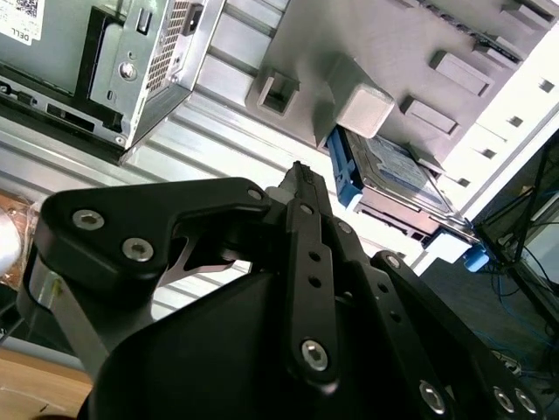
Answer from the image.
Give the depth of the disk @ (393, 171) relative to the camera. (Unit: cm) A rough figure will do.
Close to 28 cm.

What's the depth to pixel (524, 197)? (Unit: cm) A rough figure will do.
That's 118 cm.

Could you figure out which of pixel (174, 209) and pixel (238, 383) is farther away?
The farther one is pixel (174, 209).

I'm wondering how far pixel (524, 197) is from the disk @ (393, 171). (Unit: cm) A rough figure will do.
Looks like 118 cm.

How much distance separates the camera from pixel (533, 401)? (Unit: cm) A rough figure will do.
Its depth is about 8 cm.

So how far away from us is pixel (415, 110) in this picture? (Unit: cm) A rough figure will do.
Around 34 cm.

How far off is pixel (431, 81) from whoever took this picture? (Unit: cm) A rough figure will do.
Its depth is about 33 cm.

